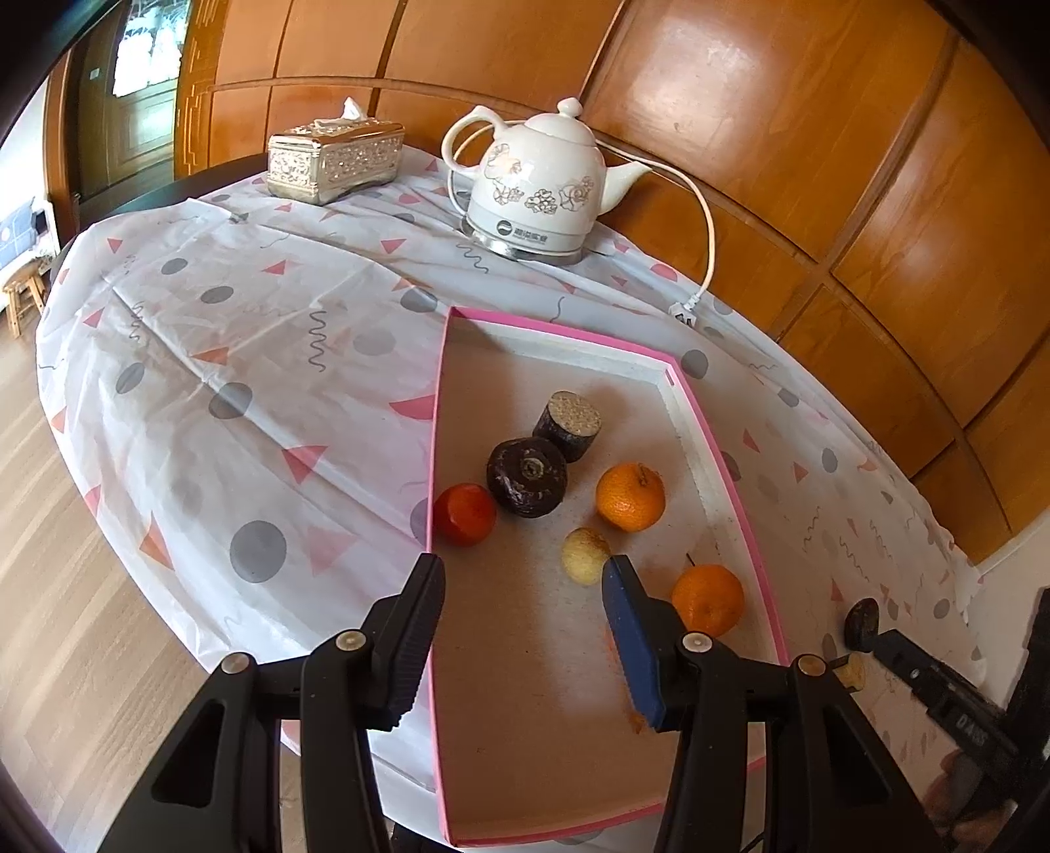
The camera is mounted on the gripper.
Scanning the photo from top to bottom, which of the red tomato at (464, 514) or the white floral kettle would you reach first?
The white floral kettle
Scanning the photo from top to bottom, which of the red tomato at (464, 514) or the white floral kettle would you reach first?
The white floral kettle
